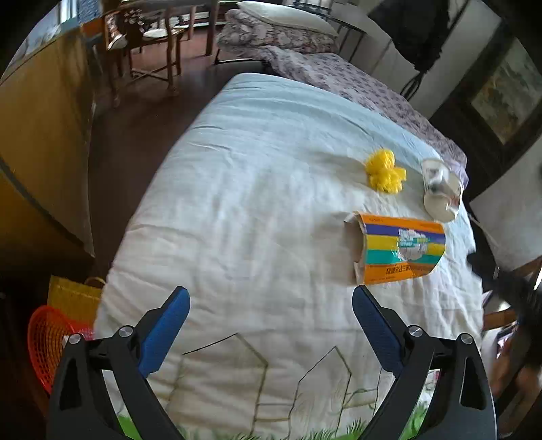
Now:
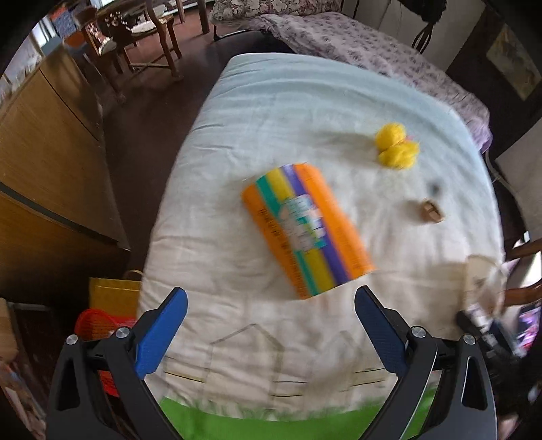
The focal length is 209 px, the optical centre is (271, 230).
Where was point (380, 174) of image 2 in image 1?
[369, 196]
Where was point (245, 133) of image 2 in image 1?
[243, 139]
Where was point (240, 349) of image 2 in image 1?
[218, 362]
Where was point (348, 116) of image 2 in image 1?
[341, 141]
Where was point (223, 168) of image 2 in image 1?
[217, 166]
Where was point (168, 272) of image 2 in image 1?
[142, 264]
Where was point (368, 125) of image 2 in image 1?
[358, 151]
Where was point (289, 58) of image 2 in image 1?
[289, 82]
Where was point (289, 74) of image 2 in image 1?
[289, 96]
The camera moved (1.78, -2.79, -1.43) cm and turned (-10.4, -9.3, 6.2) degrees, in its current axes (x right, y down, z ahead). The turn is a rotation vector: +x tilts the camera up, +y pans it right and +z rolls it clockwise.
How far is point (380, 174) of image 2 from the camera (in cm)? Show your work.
Same point in image 1: (369, 196)
Lens distortion: too large to triangulate
Depth ≈ 19.6 cm
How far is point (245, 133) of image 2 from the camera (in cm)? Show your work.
Same point in image 1: (243, 139)
Lens distortion: too large to triangulate
Depth ≈ 20.1 cm
